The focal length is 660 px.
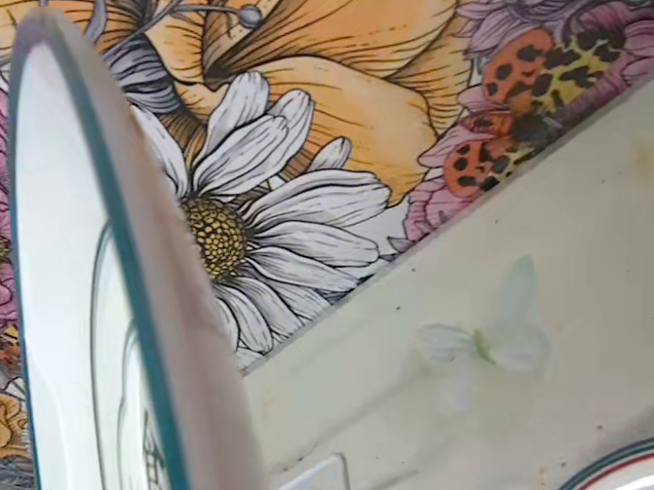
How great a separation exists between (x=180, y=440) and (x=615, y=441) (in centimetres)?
34.1

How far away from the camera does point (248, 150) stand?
516 millimetres

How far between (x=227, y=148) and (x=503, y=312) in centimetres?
23.6

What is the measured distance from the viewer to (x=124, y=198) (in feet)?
0.26

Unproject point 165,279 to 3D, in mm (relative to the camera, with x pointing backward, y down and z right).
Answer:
(-73, 4, -18)

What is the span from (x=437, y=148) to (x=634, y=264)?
0.18 meters

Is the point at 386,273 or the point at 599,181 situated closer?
the point at 599,181

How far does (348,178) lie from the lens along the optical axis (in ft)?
1.77

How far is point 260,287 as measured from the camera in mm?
630

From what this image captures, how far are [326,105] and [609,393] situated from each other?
26.4 cm

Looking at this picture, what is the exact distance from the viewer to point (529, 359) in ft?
1.36

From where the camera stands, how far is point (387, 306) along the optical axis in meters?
0.55

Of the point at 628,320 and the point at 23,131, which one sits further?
the point at 628,320

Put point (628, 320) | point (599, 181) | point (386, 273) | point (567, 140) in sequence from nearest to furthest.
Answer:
point (628, 320) → point (599, 181) → point (567, 140) → point (386, 273)

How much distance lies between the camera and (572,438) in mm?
368

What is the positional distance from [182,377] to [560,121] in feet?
1.59

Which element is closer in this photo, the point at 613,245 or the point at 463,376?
the point at 613,245

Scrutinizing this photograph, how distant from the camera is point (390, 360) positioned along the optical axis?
51.4cm

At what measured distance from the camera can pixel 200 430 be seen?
6.7 cm

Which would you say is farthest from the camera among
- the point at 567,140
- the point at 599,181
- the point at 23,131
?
the point at 567,140

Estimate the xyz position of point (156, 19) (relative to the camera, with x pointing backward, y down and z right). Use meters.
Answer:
(-0.446, -0.133, -0.113)

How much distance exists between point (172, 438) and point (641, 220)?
15.51 inches

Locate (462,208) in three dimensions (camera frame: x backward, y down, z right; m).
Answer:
(-0.564, -0.023, 0.112)
